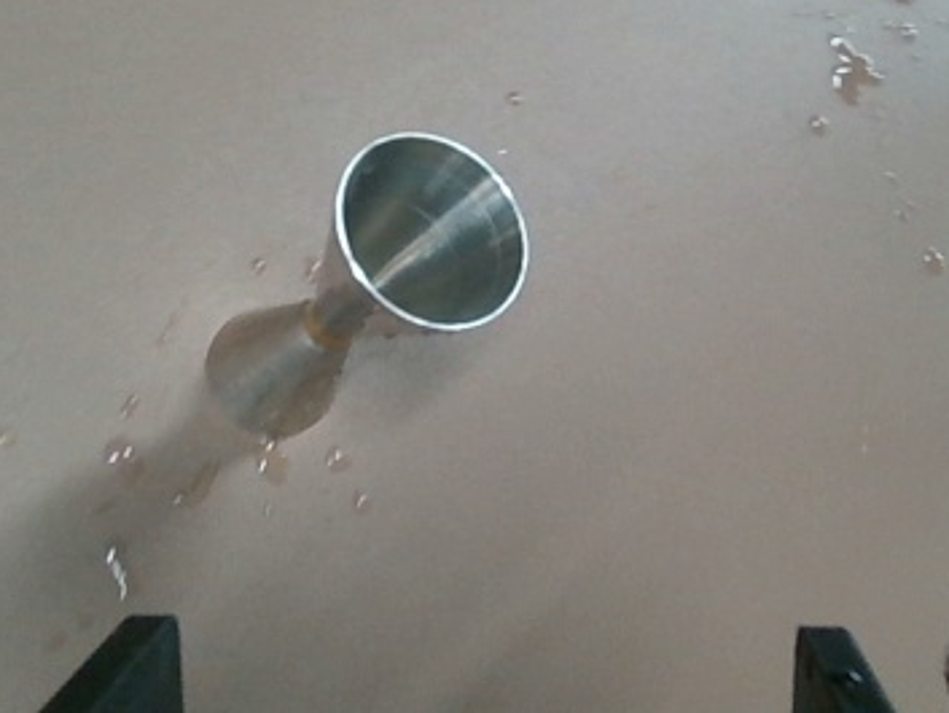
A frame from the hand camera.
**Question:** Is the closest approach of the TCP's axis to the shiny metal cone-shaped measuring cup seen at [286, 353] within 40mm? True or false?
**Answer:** False

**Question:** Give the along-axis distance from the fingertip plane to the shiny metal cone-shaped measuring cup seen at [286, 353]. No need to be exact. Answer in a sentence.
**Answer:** The approach depth from the fingertips to the shiny metal cone-shaped measuring cup seen at [286, 353] is about 17cm.

